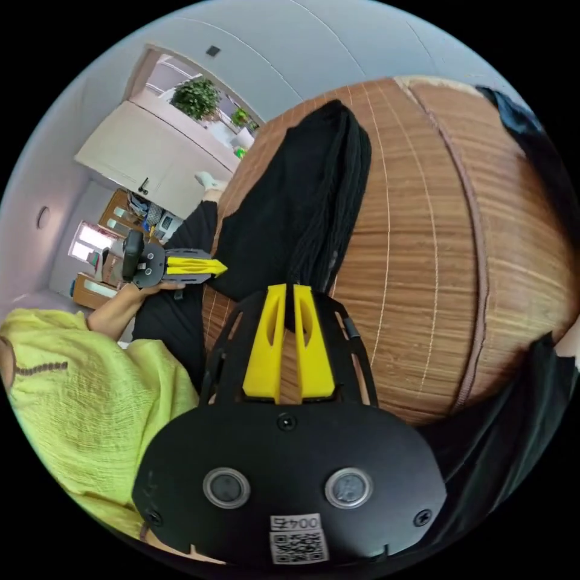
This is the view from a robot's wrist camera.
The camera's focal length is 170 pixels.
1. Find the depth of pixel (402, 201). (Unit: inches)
8.6 in
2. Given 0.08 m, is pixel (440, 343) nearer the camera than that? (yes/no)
No
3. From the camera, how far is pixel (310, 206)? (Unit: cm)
27.6 cm
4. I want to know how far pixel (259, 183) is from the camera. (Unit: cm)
40.2 cm
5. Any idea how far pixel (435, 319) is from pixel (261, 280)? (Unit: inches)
11.2 in
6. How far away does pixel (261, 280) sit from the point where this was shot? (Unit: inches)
12.2 in
